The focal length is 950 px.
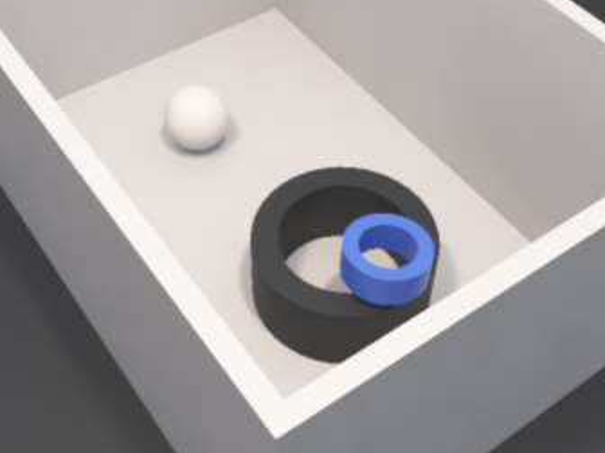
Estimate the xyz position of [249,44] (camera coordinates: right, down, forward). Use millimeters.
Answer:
(-40, -138, 707)

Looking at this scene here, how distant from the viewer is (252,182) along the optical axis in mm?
620

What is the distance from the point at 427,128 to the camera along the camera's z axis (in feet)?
2.07

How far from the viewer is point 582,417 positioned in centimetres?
52.0

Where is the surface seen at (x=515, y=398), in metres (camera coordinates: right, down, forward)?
(0.105, 0.084, 0.472)

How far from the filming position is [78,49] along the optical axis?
2.119 ft

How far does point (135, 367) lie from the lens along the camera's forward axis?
19.42 inches

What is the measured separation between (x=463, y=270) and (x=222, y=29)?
275 millimetres

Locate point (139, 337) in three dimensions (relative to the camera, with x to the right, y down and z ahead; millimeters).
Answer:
(-76, 51, 448)

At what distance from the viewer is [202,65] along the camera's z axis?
691 millimetres

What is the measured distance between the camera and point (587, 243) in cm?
38.7

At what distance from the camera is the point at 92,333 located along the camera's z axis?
550 millimetres

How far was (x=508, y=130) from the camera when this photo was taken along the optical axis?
21.91 inches
